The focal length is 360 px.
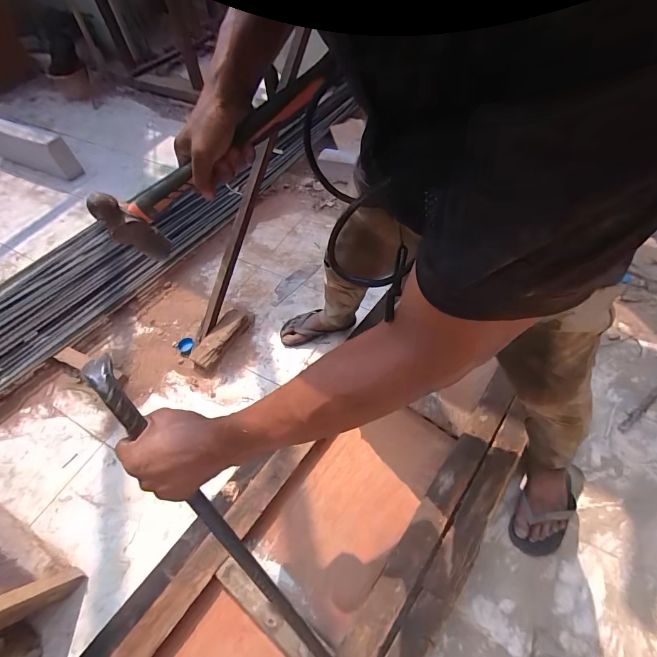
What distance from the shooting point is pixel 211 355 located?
116.0cm

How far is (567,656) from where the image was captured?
734mm

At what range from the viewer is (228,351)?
47.62 inches

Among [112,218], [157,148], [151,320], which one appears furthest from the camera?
[157,148]

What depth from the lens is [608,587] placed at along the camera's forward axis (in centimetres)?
79.9

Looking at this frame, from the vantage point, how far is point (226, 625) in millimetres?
761

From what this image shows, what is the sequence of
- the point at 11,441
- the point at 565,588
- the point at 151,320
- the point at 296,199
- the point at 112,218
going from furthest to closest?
the point at 296,199 > the point at 151,320 > the point at 11,441 > the point at 565,588 > the point at 112,218

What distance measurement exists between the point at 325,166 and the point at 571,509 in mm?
1615

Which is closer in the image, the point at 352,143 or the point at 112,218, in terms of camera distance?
the point at 112,218

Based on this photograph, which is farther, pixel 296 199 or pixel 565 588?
pixel 296 199

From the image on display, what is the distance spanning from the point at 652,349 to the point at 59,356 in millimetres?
1893

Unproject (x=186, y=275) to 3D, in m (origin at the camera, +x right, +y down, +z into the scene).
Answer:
(-0.564, -0.210, 1.420)

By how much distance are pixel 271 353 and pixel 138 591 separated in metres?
0.685

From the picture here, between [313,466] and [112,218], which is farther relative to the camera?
[313,466]

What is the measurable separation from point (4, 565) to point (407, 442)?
3.252 feet

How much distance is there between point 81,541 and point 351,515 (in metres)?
0.668

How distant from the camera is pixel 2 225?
1.742 m

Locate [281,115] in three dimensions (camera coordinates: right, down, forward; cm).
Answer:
(-5.9, -26.8, 45.0)

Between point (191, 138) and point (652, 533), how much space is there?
4.087ft

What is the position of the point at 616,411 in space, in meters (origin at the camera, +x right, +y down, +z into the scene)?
(0.816, 0.235, 1.013)

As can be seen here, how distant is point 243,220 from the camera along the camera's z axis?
114.6 cm

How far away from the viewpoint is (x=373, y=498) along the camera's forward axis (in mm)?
892

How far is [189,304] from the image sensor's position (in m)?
1.347
